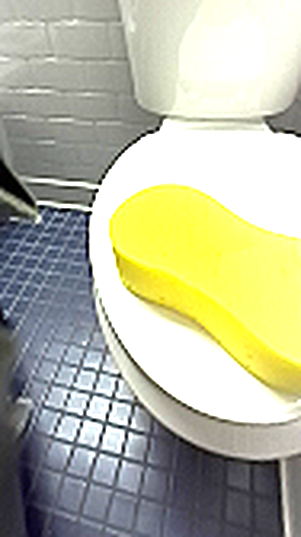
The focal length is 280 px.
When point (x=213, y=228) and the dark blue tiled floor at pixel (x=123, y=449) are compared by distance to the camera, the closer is point (x=213, y=228).
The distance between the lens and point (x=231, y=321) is 208 millimetres.
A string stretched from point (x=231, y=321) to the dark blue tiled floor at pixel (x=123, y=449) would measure 511 millimetres.
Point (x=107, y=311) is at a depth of 277 millimetres.
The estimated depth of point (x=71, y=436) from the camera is 590 millimetres.
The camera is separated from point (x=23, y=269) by 914 millimetres.
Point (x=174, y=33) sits 429 millimetres from the camera.
